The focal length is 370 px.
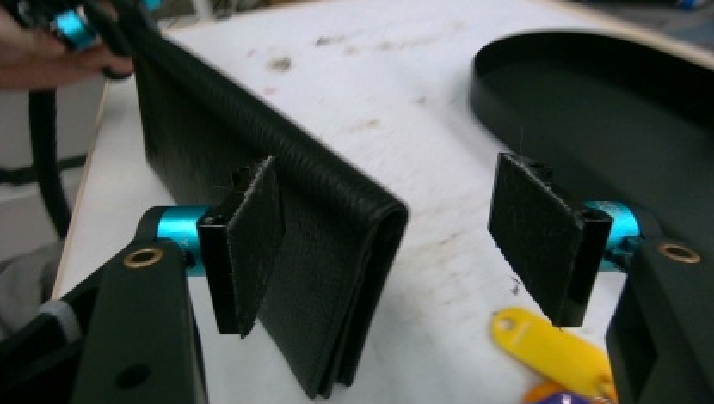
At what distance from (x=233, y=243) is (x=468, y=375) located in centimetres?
12.2

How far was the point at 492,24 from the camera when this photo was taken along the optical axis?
0.426 meters

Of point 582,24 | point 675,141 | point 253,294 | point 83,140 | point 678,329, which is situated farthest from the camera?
point 83,140

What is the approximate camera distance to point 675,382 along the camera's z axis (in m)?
0.055

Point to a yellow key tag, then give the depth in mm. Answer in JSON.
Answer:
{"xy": [553, 344], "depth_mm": 149}

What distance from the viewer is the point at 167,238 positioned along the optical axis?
0.078 metres

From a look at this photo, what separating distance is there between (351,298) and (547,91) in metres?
0.272

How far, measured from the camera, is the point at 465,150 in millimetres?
258

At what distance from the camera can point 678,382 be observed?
0.177 feet

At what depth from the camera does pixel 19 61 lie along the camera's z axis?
0.213m

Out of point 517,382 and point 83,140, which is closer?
point 517,382

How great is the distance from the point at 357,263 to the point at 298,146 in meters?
0.043

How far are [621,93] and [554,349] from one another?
0.811 feet

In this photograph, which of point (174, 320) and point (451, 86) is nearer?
point (174, 320)

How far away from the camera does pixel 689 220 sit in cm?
19.9

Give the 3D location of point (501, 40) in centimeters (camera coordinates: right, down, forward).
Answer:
(12.3, -13.7, 31.6)

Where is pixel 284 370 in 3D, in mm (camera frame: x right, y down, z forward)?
(-31, 72, 157)

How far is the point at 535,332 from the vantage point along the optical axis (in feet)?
0.508
